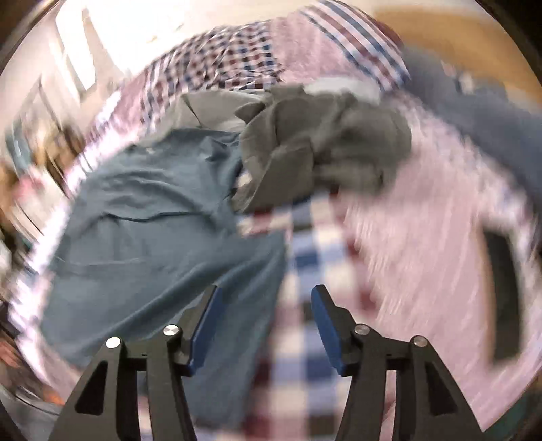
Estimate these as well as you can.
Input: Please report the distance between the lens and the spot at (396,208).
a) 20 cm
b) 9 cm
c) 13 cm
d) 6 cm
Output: a
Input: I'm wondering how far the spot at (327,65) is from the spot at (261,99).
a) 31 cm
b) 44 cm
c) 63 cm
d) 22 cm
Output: a
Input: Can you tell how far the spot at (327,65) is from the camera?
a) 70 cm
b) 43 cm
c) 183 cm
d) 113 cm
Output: b
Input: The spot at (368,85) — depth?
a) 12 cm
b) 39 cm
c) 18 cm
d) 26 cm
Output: b
